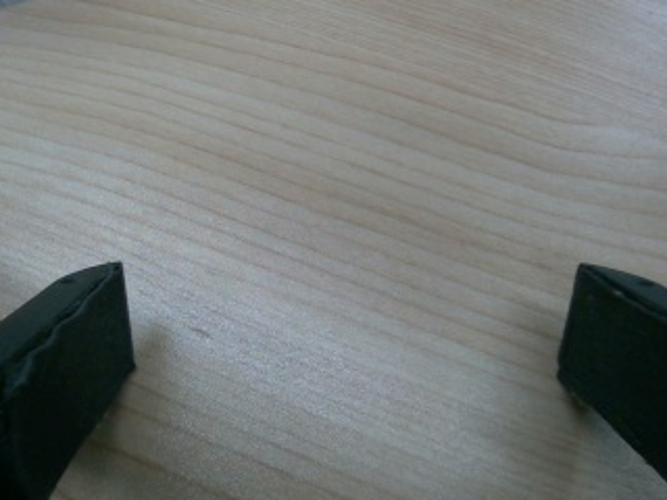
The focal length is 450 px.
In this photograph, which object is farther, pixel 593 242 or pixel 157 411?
pixel 593 242

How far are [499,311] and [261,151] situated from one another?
0.071 meters

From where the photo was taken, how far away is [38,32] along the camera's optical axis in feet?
0.451

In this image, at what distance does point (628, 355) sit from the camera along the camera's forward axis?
0.236 ft

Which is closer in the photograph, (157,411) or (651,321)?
(651,321)

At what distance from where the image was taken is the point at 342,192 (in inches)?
4.54

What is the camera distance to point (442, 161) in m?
0.122

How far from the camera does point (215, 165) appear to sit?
0.117 meters

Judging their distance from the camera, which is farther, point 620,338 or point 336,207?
point 336,207

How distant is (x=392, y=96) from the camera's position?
0.431 ft

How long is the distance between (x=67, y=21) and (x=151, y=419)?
13.0 centimetres

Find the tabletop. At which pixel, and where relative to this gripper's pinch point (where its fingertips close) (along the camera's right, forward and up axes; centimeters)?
(384, 157), offset (1.2, 0.9, 3.1)

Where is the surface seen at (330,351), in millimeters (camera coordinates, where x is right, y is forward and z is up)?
(-1, 97, -22)

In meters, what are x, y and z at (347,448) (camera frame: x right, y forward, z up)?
(0.002, 0.088, -0.039)

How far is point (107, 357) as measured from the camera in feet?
0.237

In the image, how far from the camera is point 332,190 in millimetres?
116

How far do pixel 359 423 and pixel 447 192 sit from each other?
61mm

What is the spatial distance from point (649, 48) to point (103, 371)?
174 millimetres
